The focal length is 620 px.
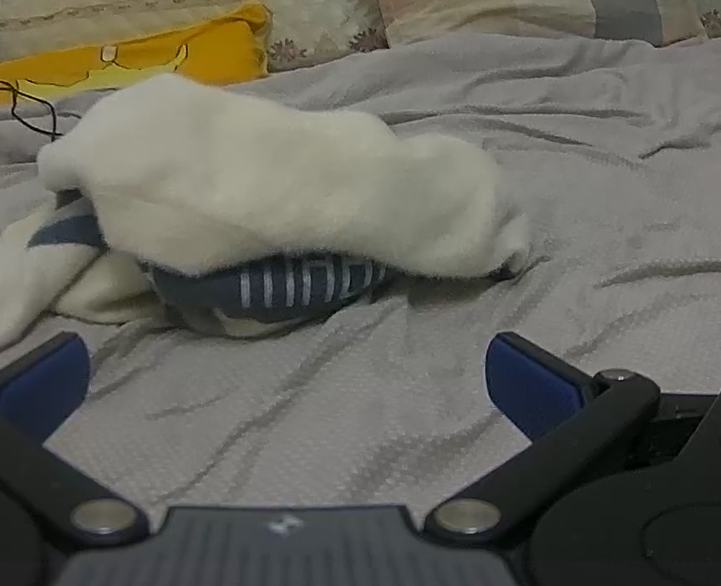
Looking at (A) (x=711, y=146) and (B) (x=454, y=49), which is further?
(B) (x=454, y=49)

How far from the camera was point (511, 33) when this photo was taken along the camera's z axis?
95.5 centimetres

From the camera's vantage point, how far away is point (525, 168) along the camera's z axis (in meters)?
0.617

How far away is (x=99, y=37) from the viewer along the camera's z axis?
1.102 meters

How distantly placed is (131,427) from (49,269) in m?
0.201

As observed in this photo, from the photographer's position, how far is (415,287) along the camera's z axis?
0.447m

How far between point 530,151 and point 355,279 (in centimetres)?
31.2

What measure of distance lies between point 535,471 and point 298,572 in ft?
0.105

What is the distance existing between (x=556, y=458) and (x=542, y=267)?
0.398 metres

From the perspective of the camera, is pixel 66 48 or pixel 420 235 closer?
pixel 420 235

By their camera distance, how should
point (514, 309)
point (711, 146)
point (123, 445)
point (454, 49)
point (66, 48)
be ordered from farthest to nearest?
point (66, 48) > point (454, 49) > point (711, 146) > point (514, 309) > point (123, 445)

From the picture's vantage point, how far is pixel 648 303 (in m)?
0.396

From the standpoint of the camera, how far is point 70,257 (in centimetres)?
49.1

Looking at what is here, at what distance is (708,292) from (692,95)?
492 mm

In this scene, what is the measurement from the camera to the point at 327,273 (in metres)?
0.442

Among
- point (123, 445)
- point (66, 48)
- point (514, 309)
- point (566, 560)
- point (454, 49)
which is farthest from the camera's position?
point (66, 48)

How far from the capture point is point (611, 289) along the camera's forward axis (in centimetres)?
42.1

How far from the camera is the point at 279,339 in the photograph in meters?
0.414

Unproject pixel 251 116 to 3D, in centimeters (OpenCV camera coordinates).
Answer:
(-8.6, -13.9, 47.1)

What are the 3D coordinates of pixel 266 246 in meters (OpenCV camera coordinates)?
(-0.067, -0.033, 0.434)

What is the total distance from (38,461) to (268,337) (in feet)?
1.178

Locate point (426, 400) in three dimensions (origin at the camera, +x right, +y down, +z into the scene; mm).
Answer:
(37, 60, 341)

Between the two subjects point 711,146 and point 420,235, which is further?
point 711,146
